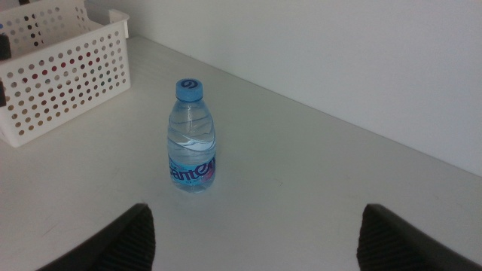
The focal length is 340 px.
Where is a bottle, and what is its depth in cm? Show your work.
Location: (192, 139)
Edges: (167, 135), (215, 135)
Span in pixels = 215 - 167 = 48 px
True span ≈ 6.0 cm
Depth = focal length * true span / span in pixels = 340 * 6.0 / 48 = 42.5 cm
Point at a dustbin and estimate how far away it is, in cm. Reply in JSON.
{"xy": [64, 75], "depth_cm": 53.3}
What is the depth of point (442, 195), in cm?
49.9
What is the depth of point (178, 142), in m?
0.418
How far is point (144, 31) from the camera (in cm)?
85.1
